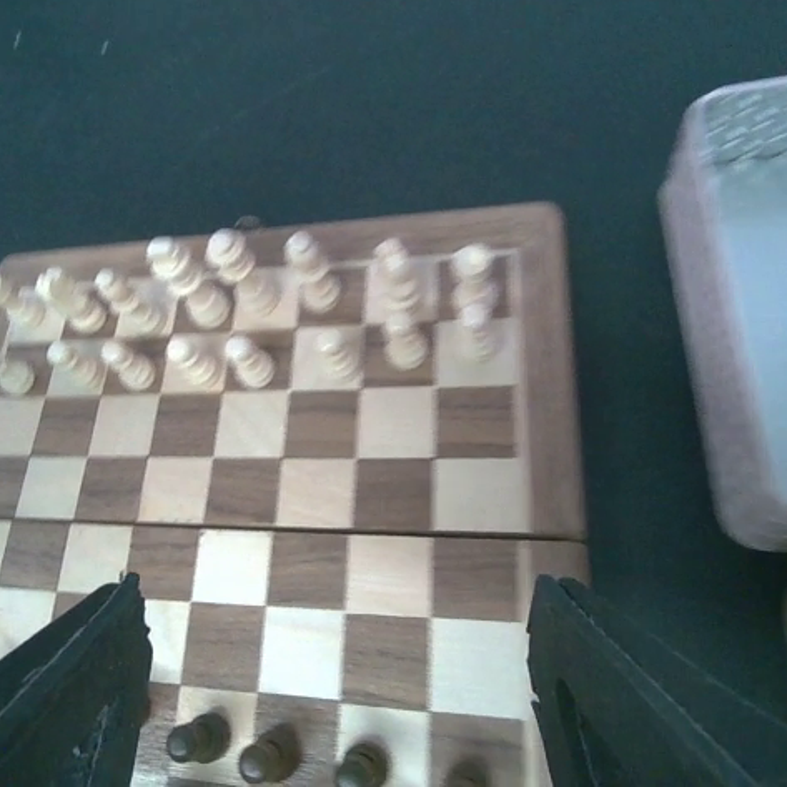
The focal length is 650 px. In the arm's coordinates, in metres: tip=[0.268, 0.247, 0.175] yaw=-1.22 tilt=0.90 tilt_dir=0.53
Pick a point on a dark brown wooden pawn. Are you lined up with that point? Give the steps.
Dark brown wooden pawn: pixel (368, 754)
Where the gripper would land if it went straight down: (432, 657)
Error right in the image ≈ -0.023 m
Error up in the image ≈ -0.030 m
Image right, in the arm's axes = (cos(yaw), sin(yaw)) = (cos(-1.22), sin(-1.22)) = (0.344, -0.939)
Image up, in the arm's axes = (-sin(yaw), cos(yaw)) = (0.939, 0.344)
Move = error right × image right + error up × image up = -0.023 × (0.344, -0.939) + (-0.030) × (0.939, 0.344) = (-0.036, 0.011) m
Goal = tip + move = (0.268, 0.247) + (-0.036, 0.011) = (0.232, 0.258) m
Length of the move = √((-0.036)² + 0.011²) = 0.038 m
Lined up (within 0.02 m)? 0.038 ≥ 0.02, so no
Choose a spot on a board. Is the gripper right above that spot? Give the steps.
Board: pixel (338, 544)
Where the gripper would land if it went straight down: (432, 657)
Error right in the image ≈ -0.032 m
Error up in the image ≈ 0.040 m
Image right, in the arm's axes = (cos(yaw), sin(yaw)) = (cos(-1.22), sin(-1.22)) = (0.344, -0.939)
Image up, in the arm's axes = (-sin(yaw), cos(yaw)) = (0.939, 0.344)
Move = error right × image right + error up × image up = -0.032 × (0.344, -0.939) + 0.040 × (0.939, 0.344) = (0.027, 0.044) m
Goal = tip + move = (0.268, 0.247) + (0.027, 0.044) = (0.295, 0.291) m
Length of the move = √(0.027² + 0.044²) = 0.052 m
Lined up (within 0.02 m)? 0.052 ≥ 0.02, so no
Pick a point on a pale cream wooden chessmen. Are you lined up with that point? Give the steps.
Pale cream wooden chessmen: pixel (14, 375)
Where the gripper would land if it went straight down: (432, 657)
Error right in the image ≈ -0.185 m
Error up in the image ≈ 0.123 m
Image right, in the arm's axes = (cos(yaw), sin(yaw)) = (cos(-1.22), sin(-1.22)) = (0.344, -0.939)
Image up, in the arm's axes = (-sin(yaw), cos(yaw)) = (0.939, 0.344)
Move = error right × image right + error up × image up = -0.185 × (0.344, -0.939) + 0.123 × (0.939, 0.344) = (0.052, 0.216) m
Goal = tip + move = (0.268, 0.247) + (0.052, 0.216) = (0.320, 0.463) m
Length of the move = √(0.052² + 0.216²) = 0.222 m
Lined up (within 0.02 m)? 0.222 ≥ 0.02, so no
